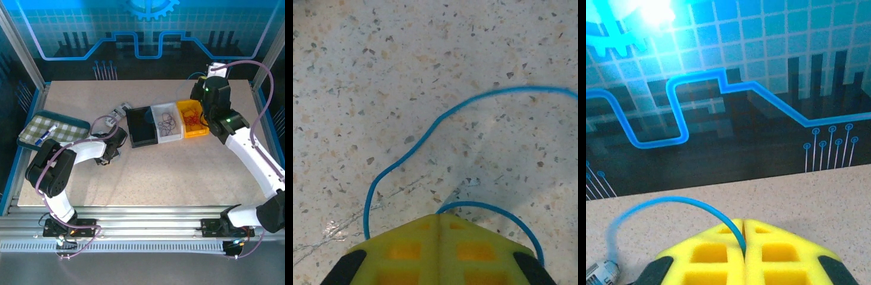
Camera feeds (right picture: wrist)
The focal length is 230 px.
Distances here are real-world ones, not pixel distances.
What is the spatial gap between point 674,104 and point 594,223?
36.2 cm

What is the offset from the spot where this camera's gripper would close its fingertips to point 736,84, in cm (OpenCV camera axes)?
(0.9, -14.5, 34.8)

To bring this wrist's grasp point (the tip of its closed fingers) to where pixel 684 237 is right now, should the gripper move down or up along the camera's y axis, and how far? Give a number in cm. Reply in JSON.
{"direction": "down", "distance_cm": 16.7}

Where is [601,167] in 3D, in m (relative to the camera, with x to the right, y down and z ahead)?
(-0.301, 0.059, 0.565)

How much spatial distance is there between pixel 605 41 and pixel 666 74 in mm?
109

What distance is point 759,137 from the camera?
51.4 cm

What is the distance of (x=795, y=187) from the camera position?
0.548 metres

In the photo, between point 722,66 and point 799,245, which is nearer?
point 799,245

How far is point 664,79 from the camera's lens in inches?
17.14

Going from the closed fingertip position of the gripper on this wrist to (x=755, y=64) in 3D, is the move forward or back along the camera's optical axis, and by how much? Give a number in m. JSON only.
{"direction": "forward", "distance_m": 0.325}

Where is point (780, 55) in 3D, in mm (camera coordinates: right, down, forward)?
(92, -154, 406)

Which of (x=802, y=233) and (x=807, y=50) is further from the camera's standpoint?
(x=802, y=233)

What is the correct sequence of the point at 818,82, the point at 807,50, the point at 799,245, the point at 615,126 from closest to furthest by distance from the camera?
the point at 799,245 < the point at 807,50 < the point at 818,82 < the point at 615,126

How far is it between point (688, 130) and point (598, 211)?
0.328 metres

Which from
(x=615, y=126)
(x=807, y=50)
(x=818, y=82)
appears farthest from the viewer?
(x=615, y=126)

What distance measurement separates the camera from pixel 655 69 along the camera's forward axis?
425 mm

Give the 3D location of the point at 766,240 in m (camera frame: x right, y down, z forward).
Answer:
(0.012, 0.031, 0.072)

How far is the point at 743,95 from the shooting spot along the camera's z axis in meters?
0.454

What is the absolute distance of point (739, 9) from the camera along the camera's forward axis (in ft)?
1.196

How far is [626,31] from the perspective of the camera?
387mm

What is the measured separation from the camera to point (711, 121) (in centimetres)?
48.9

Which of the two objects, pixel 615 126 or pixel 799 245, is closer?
pixel 799 245

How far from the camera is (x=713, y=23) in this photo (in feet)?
1.239

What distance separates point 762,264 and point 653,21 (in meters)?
0.410

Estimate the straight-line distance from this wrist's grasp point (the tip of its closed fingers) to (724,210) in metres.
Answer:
0.458

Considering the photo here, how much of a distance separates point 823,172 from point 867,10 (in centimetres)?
35.4

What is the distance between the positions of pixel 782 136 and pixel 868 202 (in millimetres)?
233
